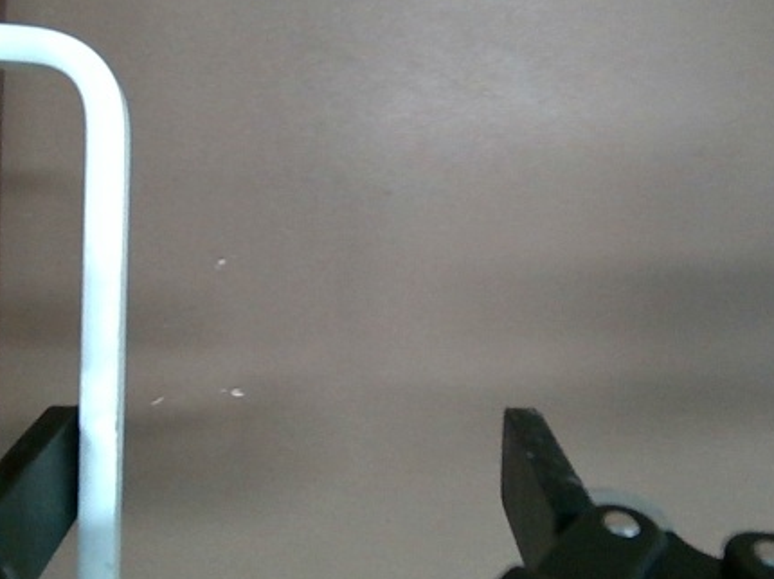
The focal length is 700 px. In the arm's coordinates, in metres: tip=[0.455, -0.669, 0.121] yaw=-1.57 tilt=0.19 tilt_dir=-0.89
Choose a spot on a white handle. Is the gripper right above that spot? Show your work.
White handle: at (98, 293)
Going straight down, the gripper lands at: (272, 352)
Gap right in the picture ≈ -0.040 m
Gap up in the picture ≈ 0.043 m
Picture right, in the arm's axes = (cos(yaw), sin(yaw)) = (cos(-1.57), sin(-1.57)) = (0.001, -1.000)
Picture up, in the arm's axes = (-sin(yaw), cos(yaw)) = (1.000, 0.001)
Move = gap right * picture right + gap up * picture up = -0.040 * (0.001, -1.000) + 0.043 * (1.000, 0.001) = (0.043, 0.040) m
Target = tip + move = (0.455, -0.669) + (0.043, 0.040) = (0.498, -0.629) m
Distance to move = sqrt(0.043^2 + 0.040^2) = 0.059 m
Lined up (within 0.02 m)? 0.059 >= 0.02, so no
